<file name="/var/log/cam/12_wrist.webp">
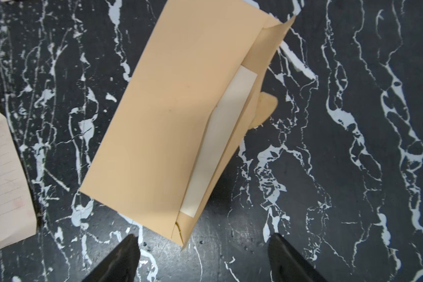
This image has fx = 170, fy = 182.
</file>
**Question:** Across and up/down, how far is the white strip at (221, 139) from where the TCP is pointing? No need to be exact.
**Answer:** 1 cm right, 2 cm up

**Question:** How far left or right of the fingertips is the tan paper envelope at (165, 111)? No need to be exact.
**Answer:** 4 cm left

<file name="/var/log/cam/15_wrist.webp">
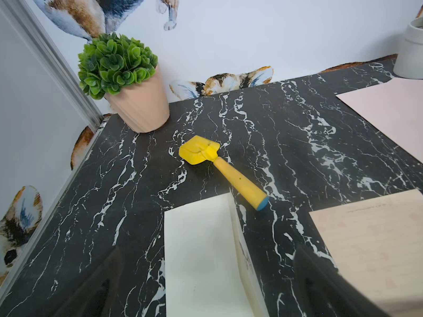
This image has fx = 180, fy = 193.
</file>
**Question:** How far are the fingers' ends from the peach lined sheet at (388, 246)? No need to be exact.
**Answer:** 23 cm

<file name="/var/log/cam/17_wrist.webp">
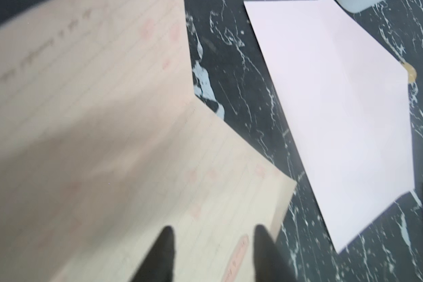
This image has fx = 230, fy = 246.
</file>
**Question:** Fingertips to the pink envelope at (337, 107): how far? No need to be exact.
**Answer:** 19 cm

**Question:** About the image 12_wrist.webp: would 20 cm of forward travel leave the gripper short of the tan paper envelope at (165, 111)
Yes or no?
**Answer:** no

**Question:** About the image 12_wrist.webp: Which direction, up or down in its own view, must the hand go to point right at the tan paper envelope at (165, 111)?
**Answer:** up

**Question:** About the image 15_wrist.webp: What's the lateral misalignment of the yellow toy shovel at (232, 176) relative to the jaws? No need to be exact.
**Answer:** 4 cm right

